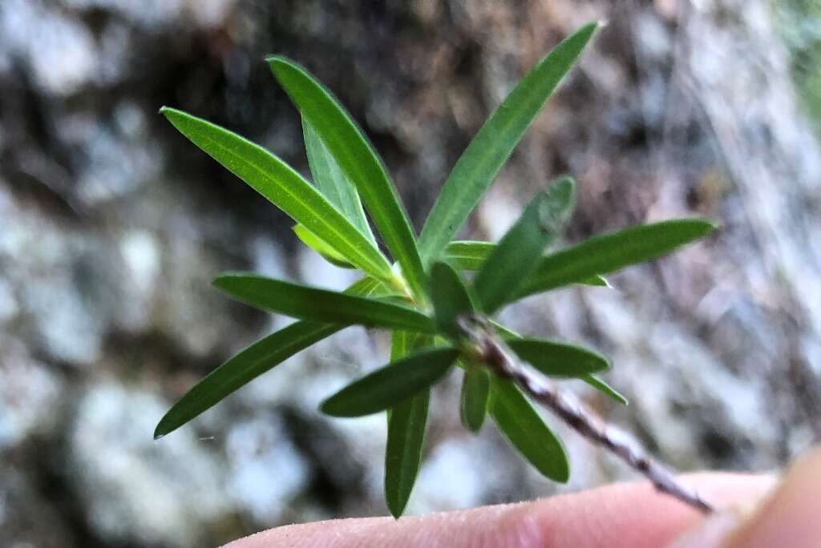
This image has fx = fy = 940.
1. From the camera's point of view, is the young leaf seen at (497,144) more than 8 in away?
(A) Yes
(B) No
(B) No
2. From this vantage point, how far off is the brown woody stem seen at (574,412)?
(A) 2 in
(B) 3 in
(B) 3 in
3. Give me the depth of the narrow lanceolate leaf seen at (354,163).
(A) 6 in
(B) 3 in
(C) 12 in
(B) 3 in
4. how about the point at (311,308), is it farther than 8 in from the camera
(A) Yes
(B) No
(B) No
